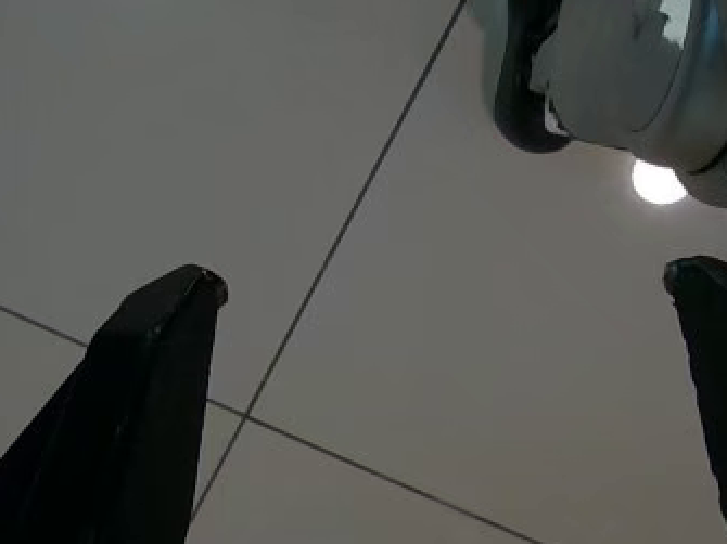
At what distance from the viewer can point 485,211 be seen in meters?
0.609

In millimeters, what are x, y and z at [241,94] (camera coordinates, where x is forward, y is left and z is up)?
(585, 82, 121)

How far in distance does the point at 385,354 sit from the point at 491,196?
0.141m

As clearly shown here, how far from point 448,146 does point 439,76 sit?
4.8 cm

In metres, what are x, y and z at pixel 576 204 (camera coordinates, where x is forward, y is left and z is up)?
(0.609, -0.148, 0.047)

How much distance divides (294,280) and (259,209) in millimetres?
59

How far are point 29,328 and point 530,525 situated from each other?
415mm

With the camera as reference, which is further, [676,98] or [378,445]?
[378,445]

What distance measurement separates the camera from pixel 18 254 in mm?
644

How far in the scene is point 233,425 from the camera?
67.4cm

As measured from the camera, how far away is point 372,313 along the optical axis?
638 mm

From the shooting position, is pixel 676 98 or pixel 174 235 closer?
pixel 676 98

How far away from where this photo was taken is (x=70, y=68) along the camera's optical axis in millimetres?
581

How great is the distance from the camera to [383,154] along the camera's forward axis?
601mm

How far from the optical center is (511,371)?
2.154 ft

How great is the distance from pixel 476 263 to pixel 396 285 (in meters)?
0.059

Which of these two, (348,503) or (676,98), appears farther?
(348,503)

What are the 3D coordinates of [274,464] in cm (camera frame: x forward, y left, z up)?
(68.6, 6.7, -14.5)

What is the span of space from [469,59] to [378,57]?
6.1 centimetres

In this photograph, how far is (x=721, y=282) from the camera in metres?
0.102

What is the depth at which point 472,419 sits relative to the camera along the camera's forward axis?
0.674 meters
